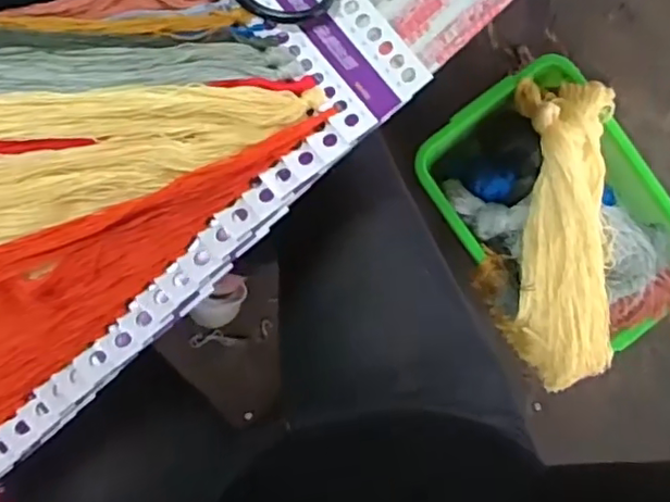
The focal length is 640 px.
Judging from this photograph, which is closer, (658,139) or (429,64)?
(429,64)

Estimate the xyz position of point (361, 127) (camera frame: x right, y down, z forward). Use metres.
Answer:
(0.021, -0.092, 0.479)

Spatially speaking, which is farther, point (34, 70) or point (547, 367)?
point (547, 367)

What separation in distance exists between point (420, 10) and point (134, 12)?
20.7 cm

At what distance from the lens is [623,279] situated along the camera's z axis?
3.232ft

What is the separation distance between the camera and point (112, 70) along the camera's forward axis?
17.74 inches

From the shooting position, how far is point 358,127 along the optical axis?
48.0 centimetres

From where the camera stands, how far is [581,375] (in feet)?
3.224

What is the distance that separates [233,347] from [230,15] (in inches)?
28.94

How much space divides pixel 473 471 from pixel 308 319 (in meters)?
0.204

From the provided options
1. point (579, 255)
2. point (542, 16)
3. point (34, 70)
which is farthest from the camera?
point (542, 16)

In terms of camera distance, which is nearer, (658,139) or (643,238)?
(643,238)

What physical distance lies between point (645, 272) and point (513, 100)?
1.140 ft

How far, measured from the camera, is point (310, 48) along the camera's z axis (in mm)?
485

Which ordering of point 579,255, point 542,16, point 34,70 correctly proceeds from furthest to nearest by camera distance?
point 542,16
point 579,255
point 34,70

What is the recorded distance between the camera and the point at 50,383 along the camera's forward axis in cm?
47.9

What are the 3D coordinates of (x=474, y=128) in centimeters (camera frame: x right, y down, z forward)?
(22.3, -19.5, 99.9)

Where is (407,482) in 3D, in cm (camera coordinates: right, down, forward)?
(6.0, 18.9, 52.6)

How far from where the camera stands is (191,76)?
0.453 m

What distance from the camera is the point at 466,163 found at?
103.1cm

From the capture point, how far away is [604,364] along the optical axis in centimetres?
99.3

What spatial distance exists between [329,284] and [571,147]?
52.0cm

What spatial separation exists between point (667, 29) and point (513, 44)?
28.7 centimetres
